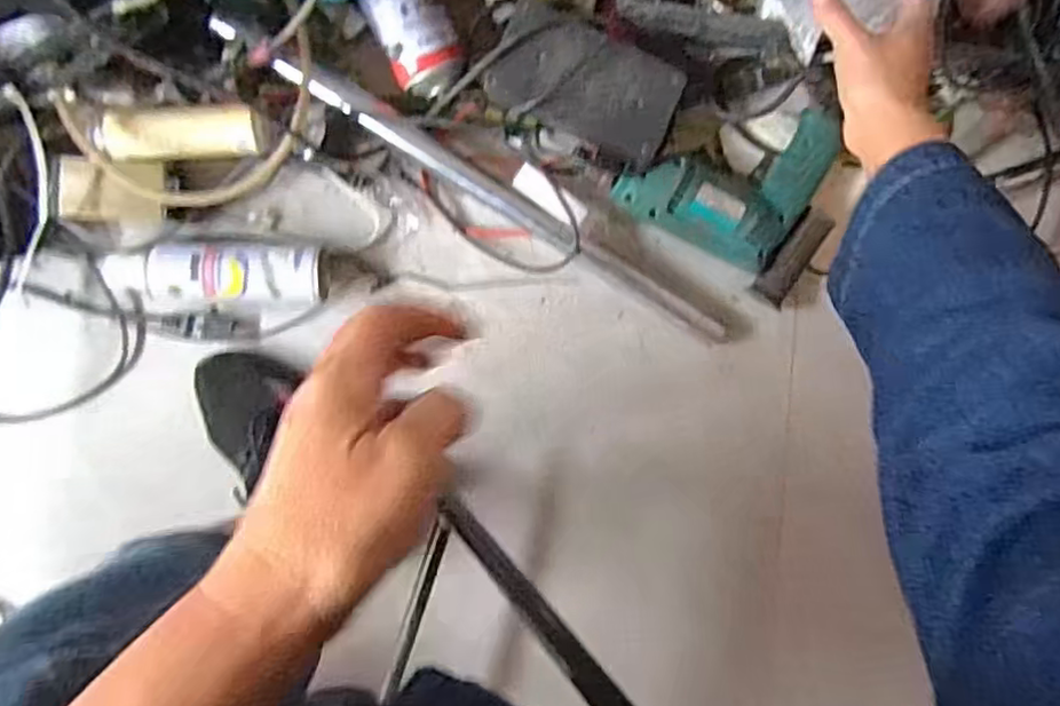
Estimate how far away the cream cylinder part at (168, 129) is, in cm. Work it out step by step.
Opposite edges: (90, 136), (268, 131)
Real size ≈ 15.1 cm
Size in the image = √((268 − 90)² + (136 − 131)²) = 178 px
Focal length ≈ 720 px
Distance = focal length × real size / size in the image = 720 × 15.1 / 178 = 61.1 cm
